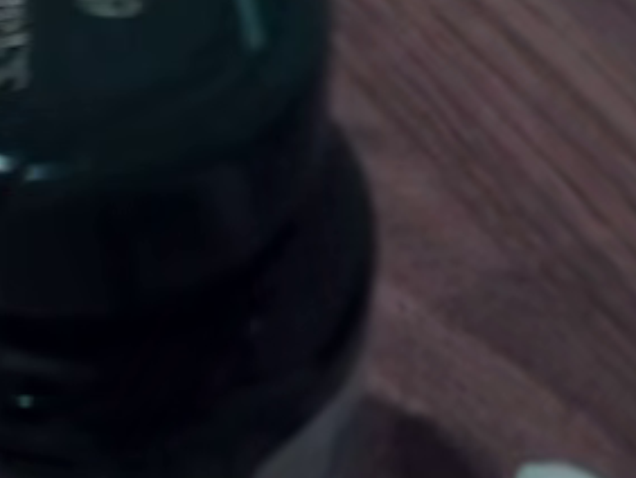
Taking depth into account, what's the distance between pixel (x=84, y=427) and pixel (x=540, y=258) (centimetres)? Around 16.3 cm
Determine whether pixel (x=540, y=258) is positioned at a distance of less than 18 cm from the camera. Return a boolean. False
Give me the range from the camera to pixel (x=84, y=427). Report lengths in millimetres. Around 102 mm
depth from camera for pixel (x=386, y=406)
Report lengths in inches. Around 8.4 in
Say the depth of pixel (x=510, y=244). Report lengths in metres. Around 0.235 m
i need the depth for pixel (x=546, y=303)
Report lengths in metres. Around 0.225 m
